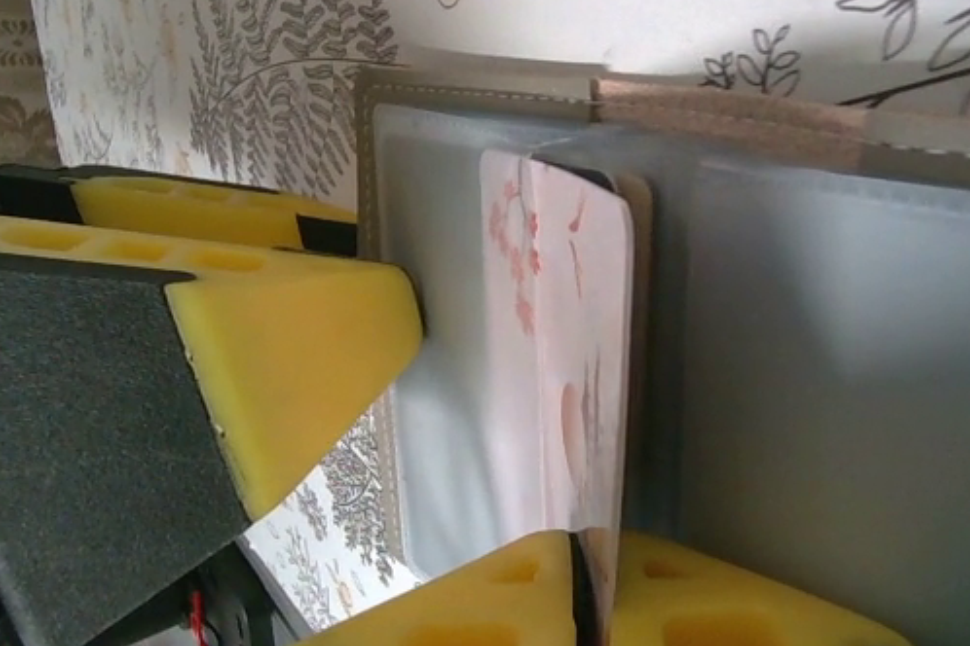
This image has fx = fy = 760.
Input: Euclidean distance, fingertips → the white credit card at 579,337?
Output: My estimate: 30 millimetres.
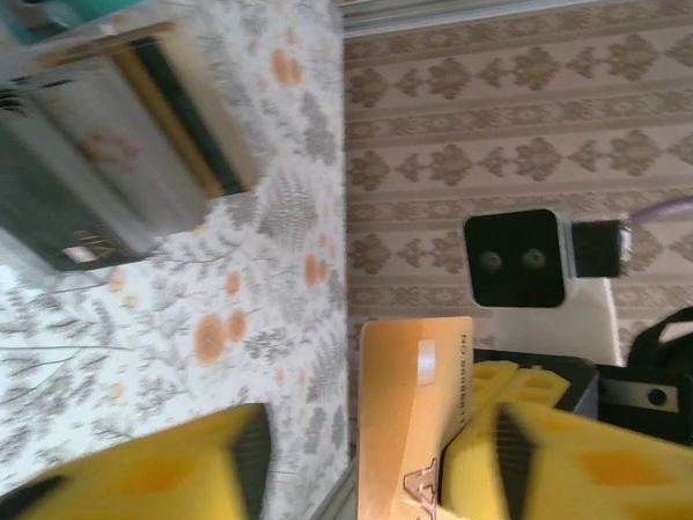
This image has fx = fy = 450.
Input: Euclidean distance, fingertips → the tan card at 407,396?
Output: My estimate: 10 millimetres.
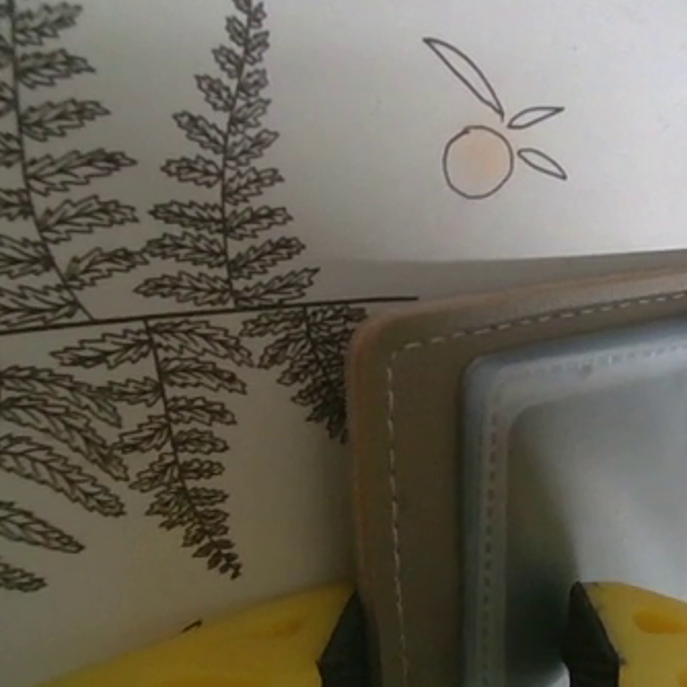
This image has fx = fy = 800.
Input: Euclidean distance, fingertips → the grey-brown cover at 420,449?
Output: My estimate: 25 millimetres.
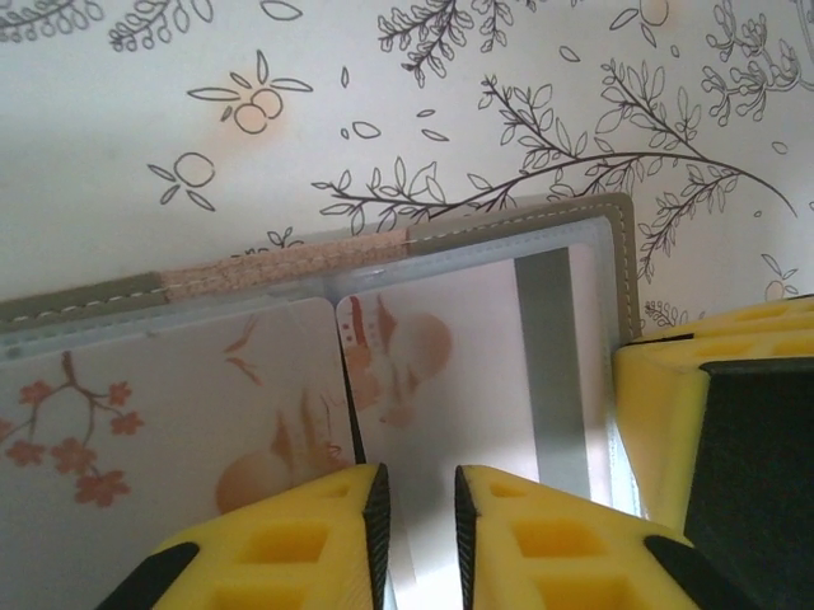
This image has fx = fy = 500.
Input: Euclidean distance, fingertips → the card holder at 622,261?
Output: My estimate: 70 millimetres.
